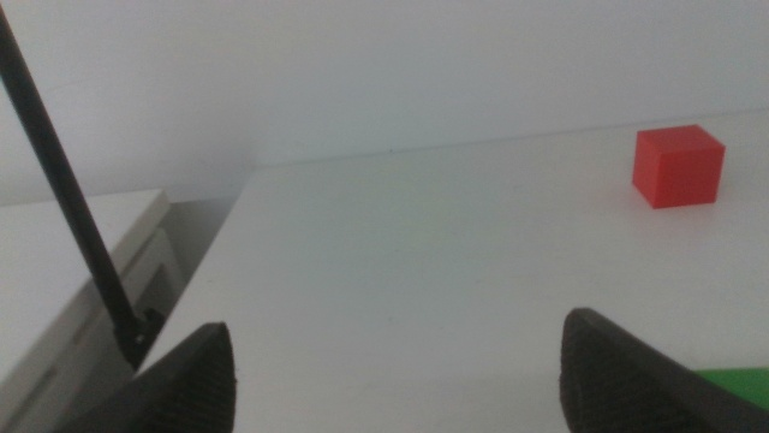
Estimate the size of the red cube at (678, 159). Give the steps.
Real size ~ 6.9 cm
Opposite edges: (675, 128), (683, 204)
Apparent size = sqrt((683 - 675)**2 + (204 - 128)**2) = 76 px
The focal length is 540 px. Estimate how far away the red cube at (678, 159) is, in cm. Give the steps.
Distance from the camera = focal length * real size / apparent size = 540 * 6.9 / 76 = 49.0 cm
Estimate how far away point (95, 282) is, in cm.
47.1
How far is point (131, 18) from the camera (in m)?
0.588
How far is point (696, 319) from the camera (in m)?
0.352
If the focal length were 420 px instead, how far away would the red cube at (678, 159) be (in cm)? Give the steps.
Distance from the camera = focal length * real size / apparent size = 420 * 6.9 / 76 = 38.1 cm
